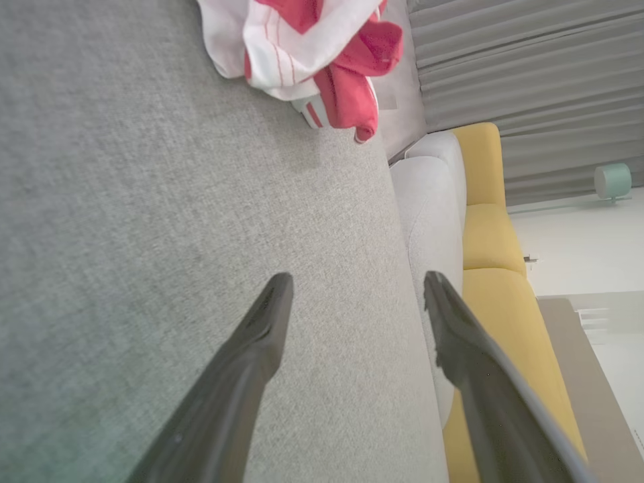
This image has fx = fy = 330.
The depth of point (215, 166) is 5.4 inches.
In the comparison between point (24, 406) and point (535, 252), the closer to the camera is point (24, 406).
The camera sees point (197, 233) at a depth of 5.0 inches.
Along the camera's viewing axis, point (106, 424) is 3.8 inches out.
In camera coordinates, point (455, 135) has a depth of 102.7 inches.
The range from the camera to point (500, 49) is 115.5 inches.
